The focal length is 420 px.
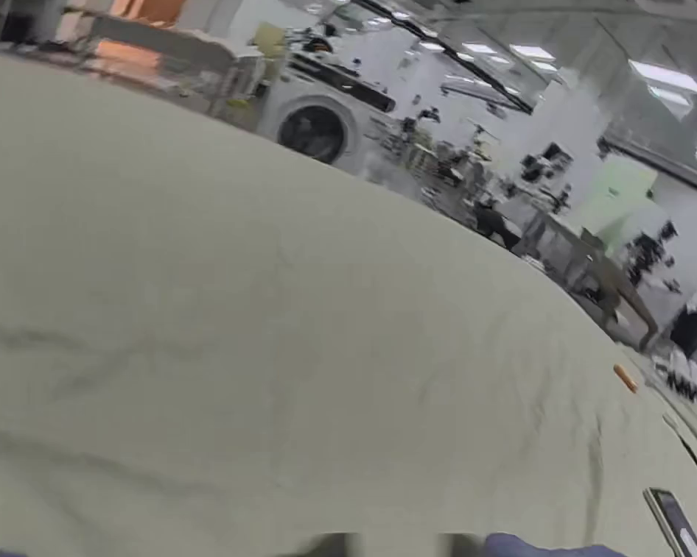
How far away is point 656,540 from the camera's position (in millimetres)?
312

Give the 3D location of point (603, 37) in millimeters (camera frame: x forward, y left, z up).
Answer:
(5960, -4339, 4678)

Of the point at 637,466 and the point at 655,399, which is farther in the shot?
the point at 655,399

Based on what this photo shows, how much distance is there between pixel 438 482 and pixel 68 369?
0.261 m

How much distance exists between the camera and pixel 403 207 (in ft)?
3.431

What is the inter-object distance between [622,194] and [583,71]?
295.3 centimetres

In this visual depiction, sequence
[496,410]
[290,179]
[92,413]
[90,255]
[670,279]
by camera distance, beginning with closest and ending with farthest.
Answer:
[92,413] → [90,255] → [496,410] → [290,179] → [670,279]

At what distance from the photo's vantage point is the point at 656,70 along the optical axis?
4.395 metres

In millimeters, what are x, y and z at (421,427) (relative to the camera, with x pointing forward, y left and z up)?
(320, -59, -121)

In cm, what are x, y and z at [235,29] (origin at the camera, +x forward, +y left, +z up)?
(602.6, 190.7, 409.6)

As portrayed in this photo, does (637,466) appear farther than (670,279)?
No

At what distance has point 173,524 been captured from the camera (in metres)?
0.164

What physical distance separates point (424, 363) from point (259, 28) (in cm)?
787.9

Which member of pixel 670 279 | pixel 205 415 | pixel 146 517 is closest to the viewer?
pixel 146 517

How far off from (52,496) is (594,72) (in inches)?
338.62

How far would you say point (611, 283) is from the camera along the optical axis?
7.007 ft

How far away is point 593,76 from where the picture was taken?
6.304m

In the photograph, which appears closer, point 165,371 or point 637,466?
point 165,371

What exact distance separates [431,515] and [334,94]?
2.114 m

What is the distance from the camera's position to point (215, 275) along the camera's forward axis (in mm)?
374

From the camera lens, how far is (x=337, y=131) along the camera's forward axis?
221.1cm

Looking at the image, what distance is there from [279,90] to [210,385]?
6.656ft

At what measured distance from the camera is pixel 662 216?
159.61 inches
